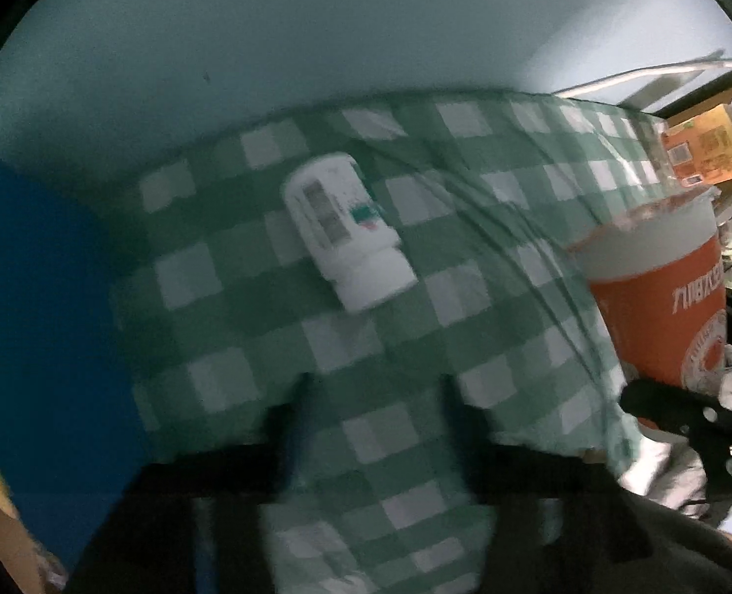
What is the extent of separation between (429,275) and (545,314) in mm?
91

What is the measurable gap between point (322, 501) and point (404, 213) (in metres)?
0.190

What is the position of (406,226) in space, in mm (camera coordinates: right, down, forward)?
(24, -43, 180)

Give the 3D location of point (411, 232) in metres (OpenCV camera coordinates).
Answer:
(0.027, -0.039, 0.180)

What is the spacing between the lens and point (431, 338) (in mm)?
175

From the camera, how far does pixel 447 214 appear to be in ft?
0.601

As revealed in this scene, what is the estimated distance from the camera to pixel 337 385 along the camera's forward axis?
0.167m

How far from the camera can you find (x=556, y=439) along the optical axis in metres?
0.178

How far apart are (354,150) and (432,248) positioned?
0.080 meters

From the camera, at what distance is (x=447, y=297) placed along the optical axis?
0.585ft

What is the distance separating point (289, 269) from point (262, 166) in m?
0.069

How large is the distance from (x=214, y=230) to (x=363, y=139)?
4.34 inches

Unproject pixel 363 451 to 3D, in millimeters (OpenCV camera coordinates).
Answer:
(-2, 92, 165)

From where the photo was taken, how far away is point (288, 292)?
168 millimetres

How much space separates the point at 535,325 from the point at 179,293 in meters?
0.232

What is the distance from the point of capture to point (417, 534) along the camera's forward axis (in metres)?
0.161

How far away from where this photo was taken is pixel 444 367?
6.87 inches

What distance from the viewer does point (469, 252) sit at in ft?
0.600
